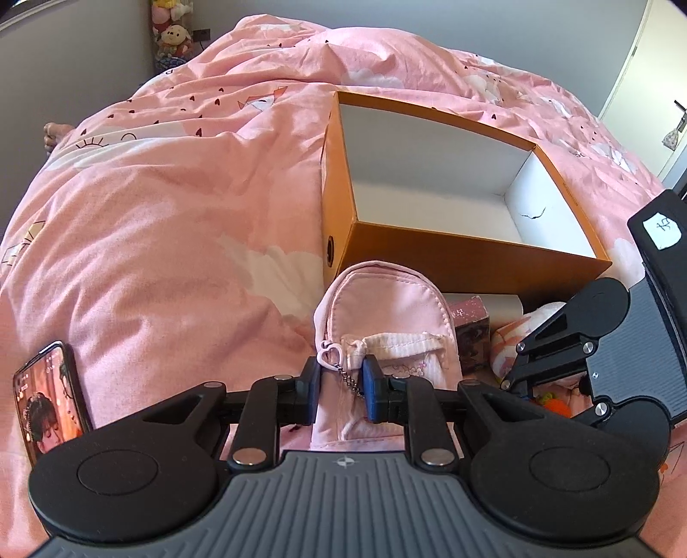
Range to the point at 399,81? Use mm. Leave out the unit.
599
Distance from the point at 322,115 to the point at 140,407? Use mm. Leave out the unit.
459
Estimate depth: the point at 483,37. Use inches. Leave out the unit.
56.8
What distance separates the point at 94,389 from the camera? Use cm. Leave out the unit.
13.0
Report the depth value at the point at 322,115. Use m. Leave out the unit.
0.445
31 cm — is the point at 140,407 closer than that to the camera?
yes
